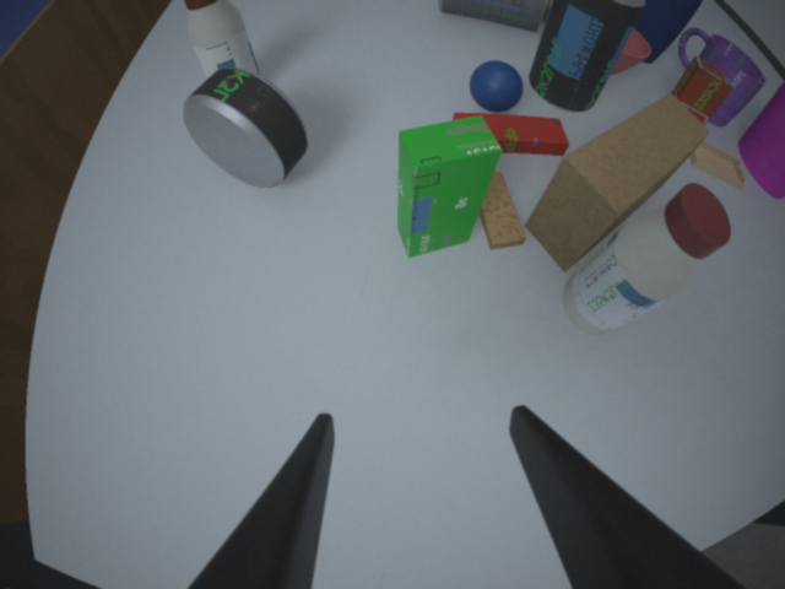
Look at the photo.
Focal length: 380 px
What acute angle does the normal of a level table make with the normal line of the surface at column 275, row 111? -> 52 degrees
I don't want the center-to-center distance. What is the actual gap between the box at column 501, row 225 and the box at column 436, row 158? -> 0.5 in
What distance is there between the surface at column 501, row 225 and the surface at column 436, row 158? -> 3.8 in
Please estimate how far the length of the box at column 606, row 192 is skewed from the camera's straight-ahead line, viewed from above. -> 55 degrees
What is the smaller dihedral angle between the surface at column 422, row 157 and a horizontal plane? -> 2 degrees
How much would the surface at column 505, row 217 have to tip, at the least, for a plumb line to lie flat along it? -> 90 degrees
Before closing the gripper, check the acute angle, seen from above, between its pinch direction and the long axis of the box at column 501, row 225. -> 81 degrees
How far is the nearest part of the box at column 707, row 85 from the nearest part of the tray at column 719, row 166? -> 0.4 in
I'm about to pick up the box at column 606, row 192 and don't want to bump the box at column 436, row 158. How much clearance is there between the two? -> 1.6 in
